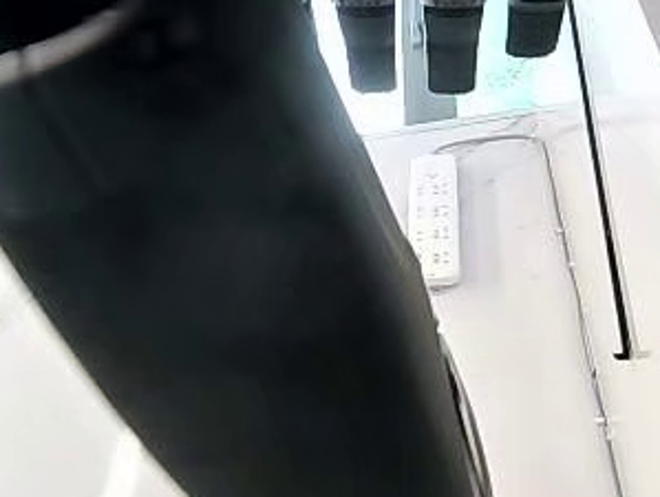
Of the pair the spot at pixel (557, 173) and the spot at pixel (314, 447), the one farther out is the spot at pixel (557, 173).
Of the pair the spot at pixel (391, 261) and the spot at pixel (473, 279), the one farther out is the spot at pixel (473, 279).
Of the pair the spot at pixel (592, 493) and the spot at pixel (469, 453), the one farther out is the spot at pixel (592, 493).
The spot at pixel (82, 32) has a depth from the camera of 5 centimeters.
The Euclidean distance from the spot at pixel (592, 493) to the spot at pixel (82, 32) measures 75 centimeters.
